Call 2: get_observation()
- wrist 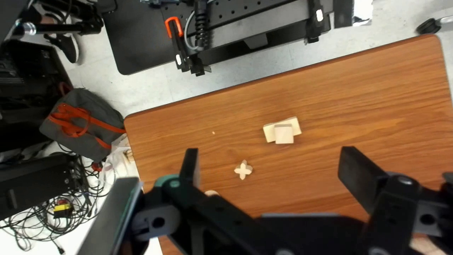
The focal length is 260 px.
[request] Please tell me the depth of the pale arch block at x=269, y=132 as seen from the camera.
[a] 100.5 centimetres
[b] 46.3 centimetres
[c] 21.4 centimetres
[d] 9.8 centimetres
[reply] b
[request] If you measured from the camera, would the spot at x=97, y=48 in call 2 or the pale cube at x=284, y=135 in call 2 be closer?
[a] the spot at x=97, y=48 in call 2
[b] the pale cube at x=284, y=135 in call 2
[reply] b
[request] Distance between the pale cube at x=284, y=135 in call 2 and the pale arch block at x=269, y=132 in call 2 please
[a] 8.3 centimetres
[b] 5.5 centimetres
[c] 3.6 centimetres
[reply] c
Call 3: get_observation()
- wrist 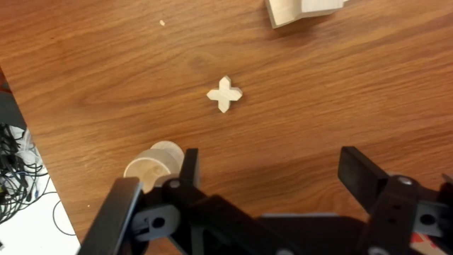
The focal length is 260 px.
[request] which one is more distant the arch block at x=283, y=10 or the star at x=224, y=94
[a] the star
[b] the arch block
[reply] a
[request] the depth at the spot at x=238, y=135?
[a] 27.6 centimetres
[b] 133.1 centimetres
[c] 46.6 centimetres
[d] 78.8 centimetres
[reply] a
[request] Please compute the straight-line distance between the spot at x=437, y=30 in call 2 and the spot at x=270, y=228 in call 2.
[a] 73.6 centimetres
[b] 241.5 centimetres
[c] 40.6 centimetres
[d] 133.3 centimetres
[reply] d
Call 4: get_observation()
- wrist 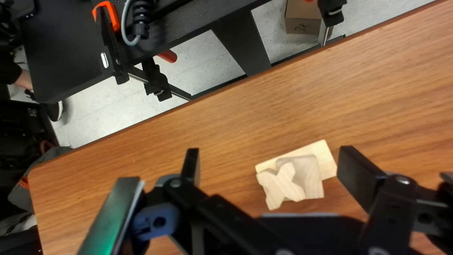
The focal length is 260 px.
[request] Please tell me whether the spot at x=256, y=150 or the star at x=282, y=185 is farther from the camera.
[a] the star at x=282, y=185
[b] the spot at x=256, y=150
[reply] b
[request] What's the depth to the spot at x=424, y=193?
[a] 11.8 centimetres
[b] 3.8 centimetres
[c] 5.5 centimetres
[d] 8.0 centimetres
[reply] a
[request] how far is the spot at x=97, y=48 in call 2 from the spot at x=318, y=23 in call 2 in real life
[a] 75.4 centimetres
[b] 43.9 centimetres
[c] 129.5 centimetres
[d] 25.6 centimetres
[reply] c
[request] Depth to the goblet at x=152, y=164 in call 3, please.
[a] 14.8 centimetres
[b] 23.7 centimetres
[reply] b
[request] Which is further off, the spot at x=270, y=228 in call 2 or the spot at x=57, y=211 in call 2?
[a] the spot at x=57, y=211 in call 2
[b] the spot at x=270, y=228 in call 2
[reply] a
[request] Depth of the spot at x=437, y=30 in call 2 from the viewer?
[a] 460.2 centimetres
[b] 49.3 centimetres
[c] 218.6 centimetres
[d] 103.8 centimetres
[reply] d
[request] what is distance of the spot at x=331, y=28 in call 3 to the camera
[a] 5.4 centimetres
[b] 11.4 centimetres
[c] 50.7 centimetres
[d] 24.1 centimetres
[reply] d
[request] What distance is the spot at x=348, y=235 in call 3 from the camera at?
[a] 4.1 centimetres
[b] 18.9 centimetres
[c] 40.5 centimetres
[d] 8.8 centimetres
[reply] d
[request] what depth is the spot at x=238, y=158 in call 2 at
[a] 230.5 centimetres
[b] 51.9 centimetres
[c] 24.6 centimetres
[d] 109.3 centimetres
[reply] b
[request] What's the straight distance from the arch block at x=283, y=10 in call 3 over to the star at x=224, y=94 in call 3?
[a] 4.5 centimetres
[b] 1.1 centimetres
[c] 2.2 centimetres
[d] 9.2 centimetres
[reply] d
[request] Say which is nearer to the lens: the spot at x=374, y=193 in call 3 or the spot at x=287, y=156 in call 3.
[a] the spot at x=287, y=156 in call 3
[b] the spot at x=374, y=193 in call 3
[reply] b
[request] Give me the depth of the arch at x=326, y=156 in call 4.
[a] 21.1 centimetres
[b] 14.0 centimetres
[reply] a
